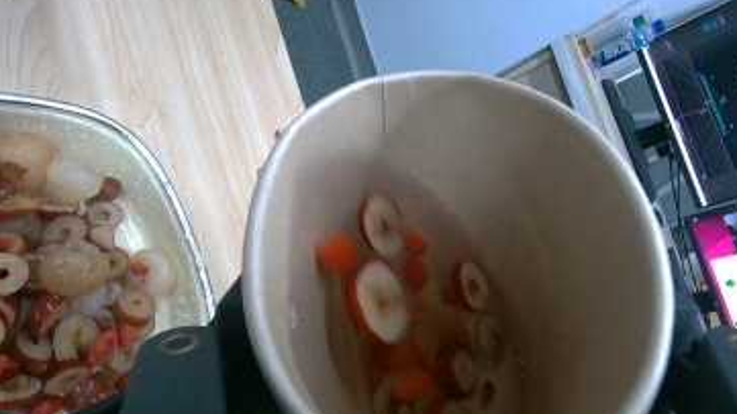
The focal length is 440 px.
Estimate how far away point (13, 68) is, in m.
0.29
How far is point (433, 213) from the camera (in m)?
0.12
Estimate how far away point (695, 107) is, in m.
1.48
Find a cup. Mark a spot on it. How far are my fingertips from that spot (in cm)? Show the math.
Where the fingertips would meet: at (431, 264), depth ≈ 11.2 cm
Cup: at (548, 180), depth ≈ 9.7 cm
Ahead = object depth − fingertip depth = 9.7 − 11.2 = -1.5 cm
Right of the fingertips ≈ 2.4 cm
Down from the fingertips ≈ -1.9 cm
Total distance = √(ahead² + right² + down²) = √((-1.5)² + 2.4² + (-1.9)²) = 3.4 cm
